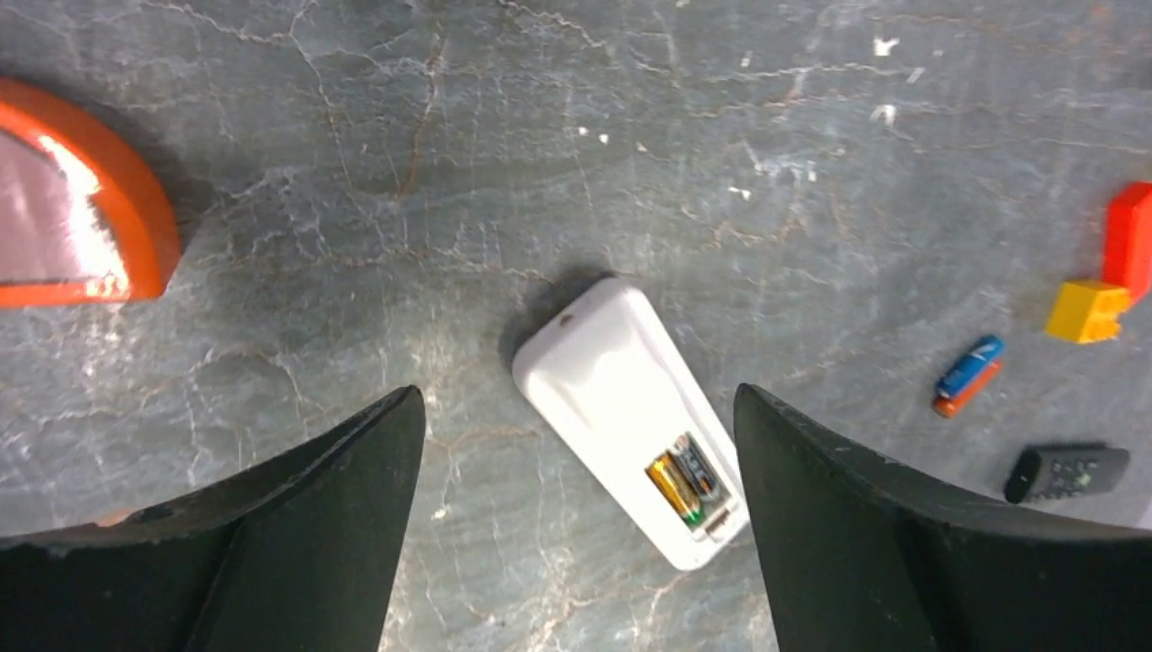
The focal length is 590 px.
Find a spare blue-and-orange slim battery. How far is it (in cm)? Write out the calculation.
Location: (969, 376)
Edges: (942, 395), (998, 338)
Size in pixels = √((998 - 942)² + (395 - 338)²) = 80 px
Physical size ≈ 4.4 cm
Depth = focal length × physical size / size in pixels = 590 × 4.4 / 80 = 32.5 cm
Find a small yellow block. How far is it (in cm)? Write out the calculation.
Location: (1088, 310)
Edges: (1080, 343), (1097, 281)
Size in pixels = √((1097 - 1080)² + (343 - 281)²) = 64 px
Physical size ≈ 3.5 cm
Depth = focal length × physical size / size in pixels = 590 × 3.5 / 64 = 32.3 cm
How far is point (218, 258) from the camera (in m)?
0.141
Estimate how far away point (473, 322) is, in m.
0.177
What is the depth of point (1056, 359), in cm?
36.7
